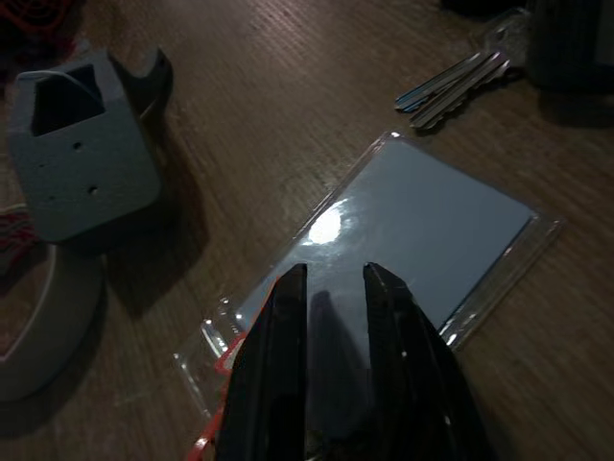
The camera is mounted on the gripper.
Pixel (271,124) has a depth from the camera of 6.8 inches.
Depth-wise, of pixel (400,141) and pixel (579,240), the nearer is pixel (579,240).
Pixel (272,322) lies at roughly 3.1 inches from the camera.
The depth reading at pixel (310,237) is 5.5 inches.
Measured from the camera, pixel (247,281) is 5.6 inches away.
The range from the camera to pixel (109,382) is 5.8 inches.
